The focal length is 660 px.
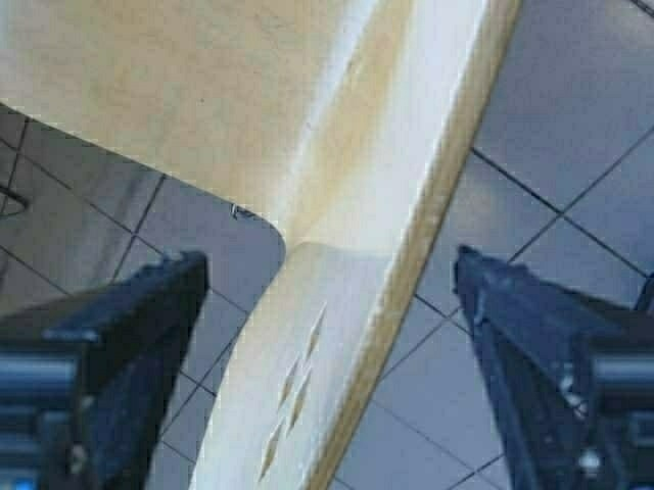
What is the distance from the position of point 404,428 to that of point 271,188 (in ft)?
2.845

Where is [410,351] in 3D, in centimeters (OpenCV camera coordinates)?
(9.9, 23.3, 122.8)

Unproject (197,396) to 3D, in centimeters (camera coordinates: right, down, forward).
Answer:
(-35.8, 38.1, 146.7)

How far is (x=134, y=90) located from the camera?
61.1 cm

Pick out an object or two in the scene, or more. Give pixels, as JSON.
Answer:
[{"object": "floor", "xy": [572, 174]}]

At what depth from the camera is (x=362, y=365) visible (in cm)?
16.3

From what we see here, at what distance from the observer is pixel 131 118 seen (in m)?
0.624

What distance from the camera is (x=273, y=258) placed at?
3.878 ft

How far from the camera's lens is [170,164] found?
64.2cm

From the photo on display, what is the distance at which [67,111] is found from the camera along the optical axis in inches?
24.37

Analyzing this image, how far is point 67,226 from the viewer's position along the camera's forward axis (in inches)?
50.39

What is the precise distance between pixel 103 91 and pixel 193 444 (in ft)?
3.836

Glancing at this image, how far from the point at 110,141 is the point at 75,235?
2.410ft

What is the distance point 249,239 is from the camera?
1.168 m

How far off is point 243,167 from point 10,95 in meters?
0.225
